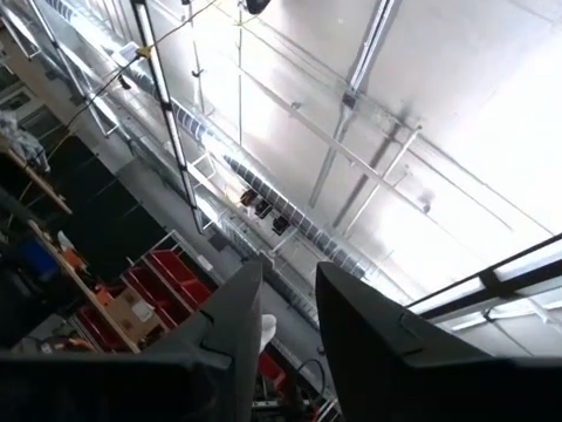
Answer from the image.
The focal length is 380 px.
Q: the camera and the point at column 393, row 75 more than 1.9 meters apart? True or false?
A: true
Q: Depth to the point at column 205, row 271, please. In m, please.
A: 4.88
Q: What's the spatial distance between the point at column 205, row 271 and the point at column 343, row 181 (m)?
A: 2.26
